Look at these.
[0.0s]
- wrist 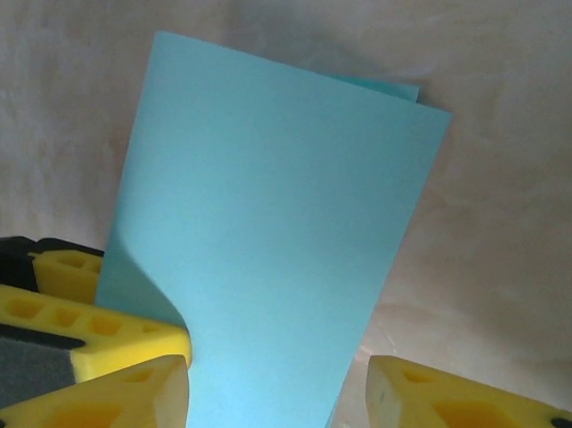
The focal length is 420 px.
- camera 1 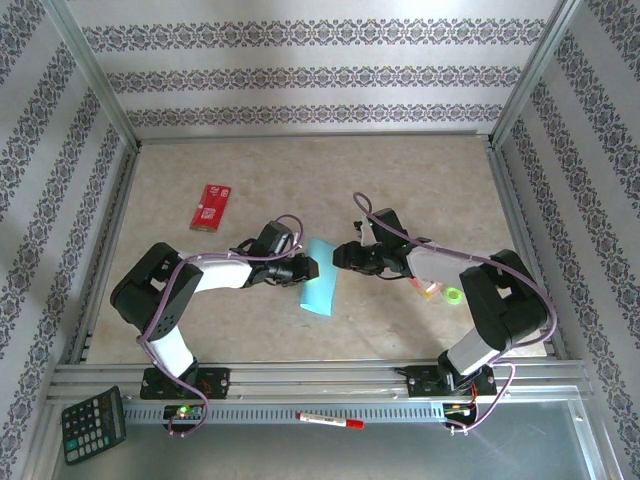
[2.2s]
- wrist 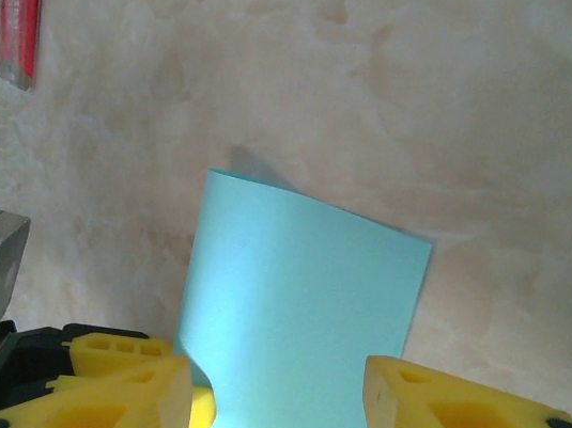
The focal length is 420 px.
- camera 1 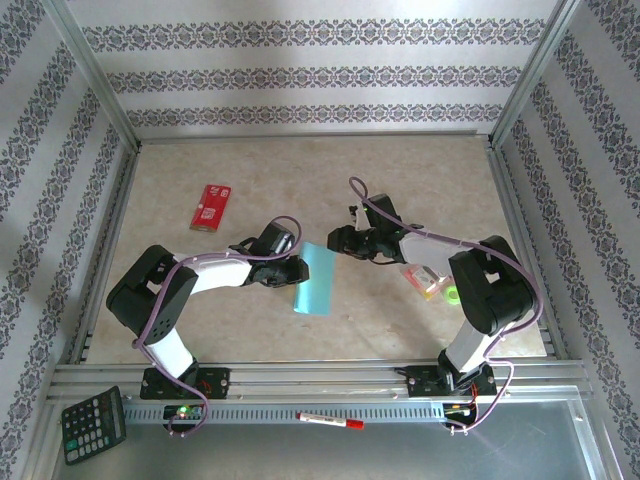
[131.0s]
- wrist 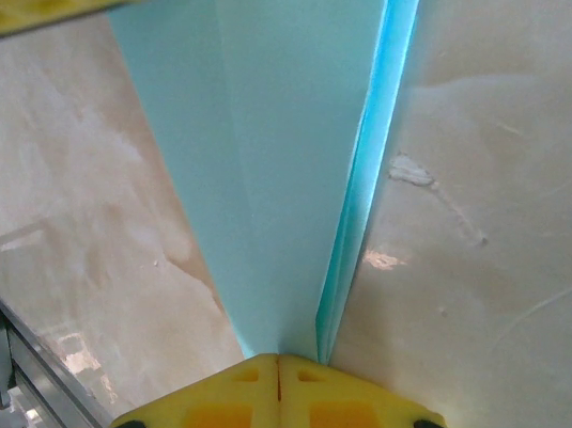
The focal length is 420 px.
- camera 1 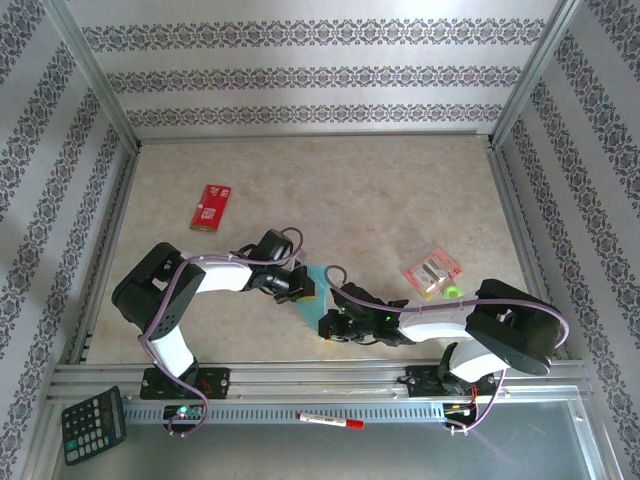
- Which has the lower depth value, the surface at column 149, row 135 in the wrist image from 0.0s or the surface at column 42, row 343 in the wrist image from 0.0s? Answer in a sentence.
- The surface at column 42, row 343 in the wrist image from 0.0s is nearer the lens.
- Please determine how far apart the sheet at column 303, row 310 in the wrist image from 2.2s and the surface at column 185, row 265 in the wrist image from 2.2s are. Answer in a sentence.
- It comes to 0.077m.
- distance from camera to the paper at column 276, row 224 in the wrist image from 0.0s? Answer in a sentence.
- It's about 0.125m away.
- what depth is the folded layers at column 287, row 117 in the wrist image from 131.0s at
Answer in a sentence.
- That's 0.079m.
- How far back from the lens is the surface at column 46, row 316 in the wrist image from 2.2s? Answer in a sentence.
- Its depth is about 0.334m.
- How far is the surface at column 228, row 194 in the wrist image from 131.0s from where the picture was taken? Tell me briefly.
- Looks like 0.094m.
